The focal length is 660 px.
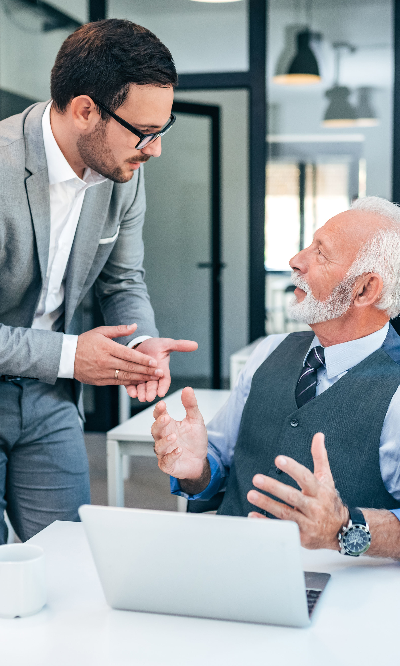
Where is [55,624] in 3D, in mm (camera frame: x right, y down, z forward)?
(-201, 405, 914)

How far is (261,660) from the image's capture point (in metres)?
0.83

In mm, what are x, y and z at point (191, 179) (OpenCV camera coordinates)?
(-68, -1194, 5113)

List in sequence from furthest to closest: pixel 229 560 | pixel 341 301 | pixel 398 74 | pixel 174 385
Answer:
pixel 174 385 → pixel 398 74 → pixel 341 301 → pixel 229 560

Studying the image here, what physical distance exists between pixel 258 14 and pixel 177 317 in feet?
7.60

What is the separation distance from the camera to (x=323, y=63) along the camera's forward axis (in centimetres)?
429

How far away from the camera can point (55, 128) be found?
1568 millimetres

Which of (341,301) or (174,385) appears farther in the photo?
(174,385)

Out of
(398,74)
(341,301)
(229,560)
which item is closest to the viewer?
(229,560)

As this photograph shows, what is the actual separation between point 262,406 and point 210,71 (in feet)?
11.4

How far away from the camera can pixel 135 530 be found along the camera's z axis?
854 millimetres

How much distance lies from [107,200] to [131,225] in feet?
0.52

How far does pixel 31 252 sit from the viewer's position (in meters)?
1.57

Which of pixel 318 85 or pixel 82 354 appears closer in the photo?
pixel 82 354

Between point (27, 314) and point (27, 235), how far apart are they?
0.20 meters

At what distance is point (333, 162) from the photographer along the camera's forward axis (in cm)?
439

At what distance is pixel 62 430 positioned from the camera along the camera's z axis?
1709 mm

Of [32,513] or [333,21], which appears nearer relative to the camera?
[32,513]

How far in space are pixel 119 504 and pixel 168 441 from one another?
1.01 metres

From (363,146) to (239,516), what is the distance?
3.38 metres

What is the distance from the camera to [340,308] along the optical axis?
1.54 metres

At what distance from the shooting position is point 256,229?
449 cm

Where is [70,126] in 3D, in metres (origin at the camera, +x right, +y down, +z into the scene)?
(-0.30, -0.48, 1.54)
